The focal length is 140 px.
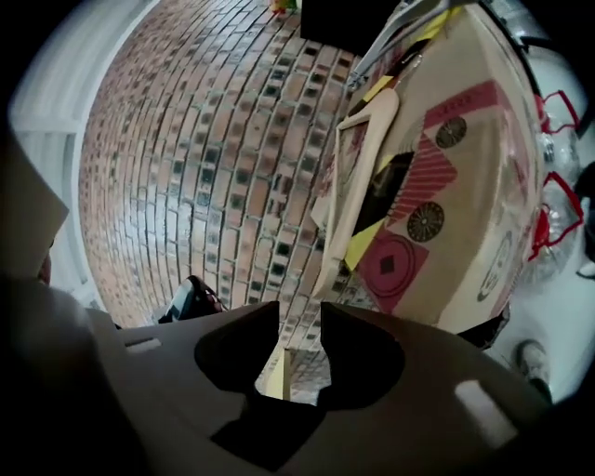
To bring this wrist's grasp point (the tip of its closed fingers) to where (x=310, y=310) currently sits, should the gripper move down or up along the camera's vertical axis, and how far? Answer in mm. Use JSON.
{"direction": "down", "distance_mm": 257}

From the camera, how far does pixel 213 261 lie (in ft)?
1.507

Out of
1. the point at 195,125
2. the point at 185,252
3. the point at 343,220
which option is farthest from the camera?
the point at 185,252

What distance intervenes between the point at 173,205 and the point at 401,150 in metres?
0.613

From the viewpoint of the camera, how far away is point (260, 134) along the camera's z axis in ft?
1.162

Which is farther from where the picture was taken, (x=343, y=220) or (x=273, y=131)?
(x=273, y=131)

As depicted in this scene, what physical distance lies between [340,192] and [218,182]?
373mm

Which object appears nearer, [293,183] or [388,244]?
[388,244]

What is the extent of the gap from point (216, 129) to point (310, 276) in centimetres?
57.9

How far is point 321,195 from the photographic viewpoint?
36.8cm

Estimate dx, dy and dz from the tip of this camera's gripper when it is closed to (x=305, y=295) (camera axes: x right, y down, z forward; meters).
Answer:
(0.027, 0.178, 0.410)

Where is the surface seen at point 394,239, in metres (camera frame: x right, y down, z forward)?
(0.064, 0.003, 0.085)

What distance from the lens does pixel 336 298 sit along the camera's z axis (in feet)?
1.719

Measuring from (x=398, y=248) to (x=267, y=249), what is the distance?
0.414 meters

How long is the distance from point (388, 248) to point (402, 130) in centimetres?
11.6

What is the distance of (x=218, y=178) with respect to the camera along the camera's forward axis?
0.383 m

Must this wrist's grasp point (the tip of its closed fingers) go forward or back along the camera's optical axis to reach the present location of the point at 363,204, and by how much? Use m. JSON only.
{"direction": "forward", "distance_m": 0.031}

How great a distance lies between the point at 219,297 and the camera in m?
0.506

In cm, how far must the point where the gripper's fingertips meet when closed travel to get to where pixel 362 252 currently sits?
7.2

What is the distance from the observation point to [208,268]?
1.530 ft

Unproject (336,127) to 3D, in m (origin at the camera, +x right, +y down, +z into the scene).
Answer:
(0.107, -0.321, 0.356)

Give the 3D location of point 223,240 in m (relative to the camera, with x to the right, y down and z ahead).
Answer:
(-0.257, 0.018, 0.439)

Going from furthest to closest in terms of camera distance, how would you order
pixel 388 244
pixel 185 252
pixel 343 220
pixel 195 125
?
pixel 185 252 → pixel 195 125 → pixel 343 220 → pixel 388 244

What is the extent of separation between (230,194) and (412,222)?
447 mm

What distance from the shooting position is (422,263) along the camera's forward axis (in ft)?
0.199

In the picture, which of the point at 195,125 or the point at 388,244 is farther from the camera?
the point at 195,125

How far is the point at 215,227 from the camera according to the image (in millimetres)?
424
